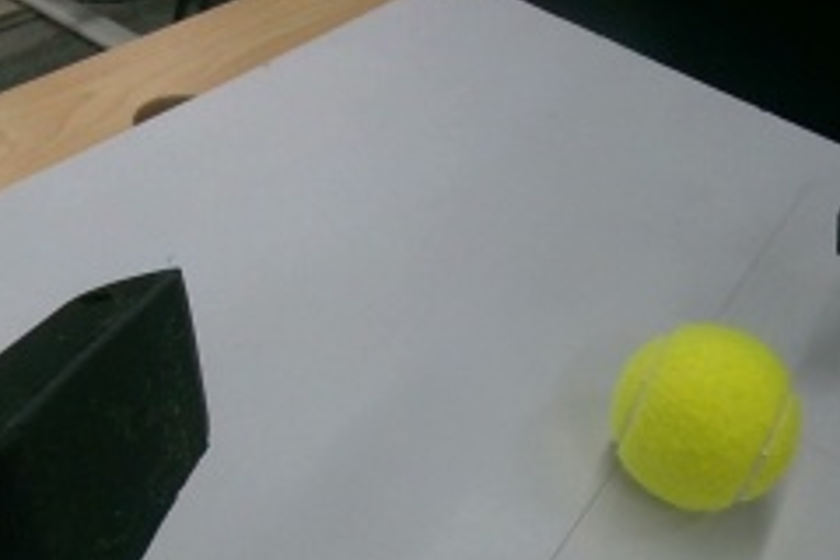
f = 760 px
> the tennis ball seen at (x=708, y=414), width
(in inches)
Maybe 2.5 inches.
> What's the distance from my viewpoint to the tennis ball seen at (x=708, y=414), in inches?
Approximately 9.8 inches.
